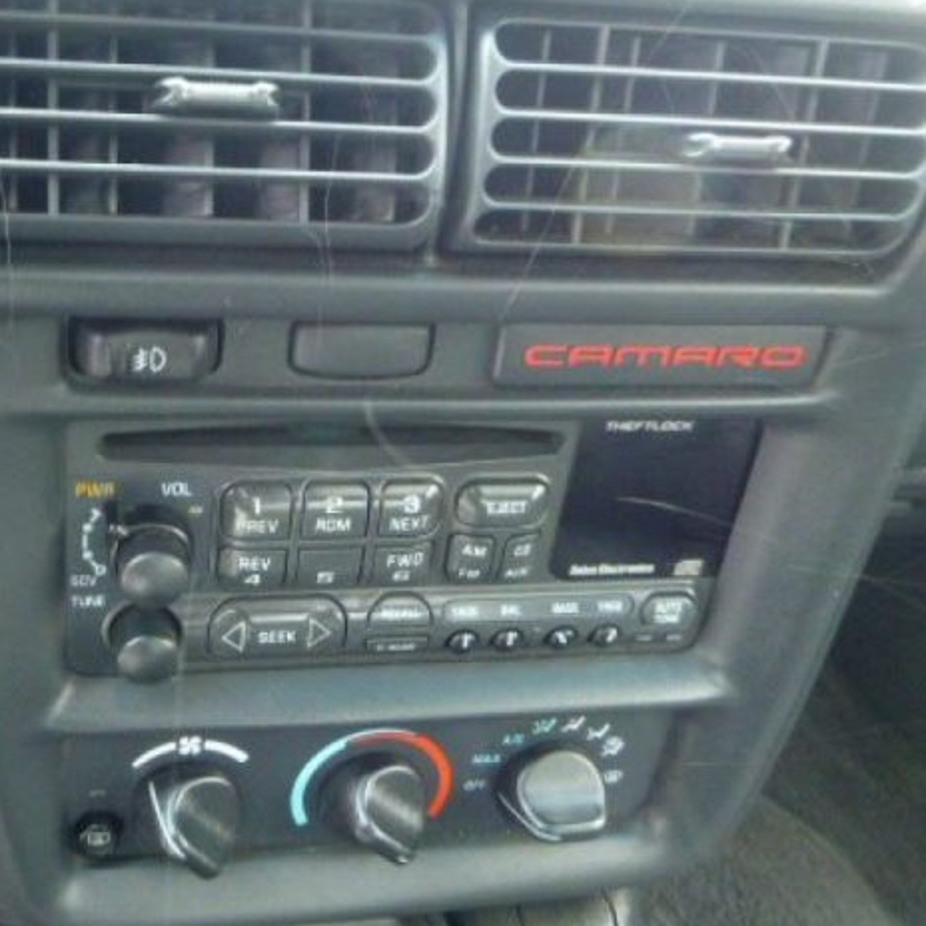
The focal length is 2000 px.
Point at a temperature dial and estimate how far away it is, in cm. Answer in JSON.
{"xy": [380, 805], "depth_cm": 60.9}
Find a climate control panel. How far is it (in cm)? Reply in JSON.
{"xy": [354, 789], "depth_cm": 61.5}
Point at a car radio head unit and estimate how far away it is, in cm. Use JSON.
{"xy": [394, 539], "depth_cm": 58.4}
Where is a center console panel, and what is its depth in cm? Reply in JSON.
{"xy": [372, 479], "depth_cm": 57.7}
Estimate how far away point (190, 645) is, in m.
0.589
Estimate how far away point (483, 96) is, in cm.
51.8
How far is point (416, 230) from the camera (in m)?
0.526
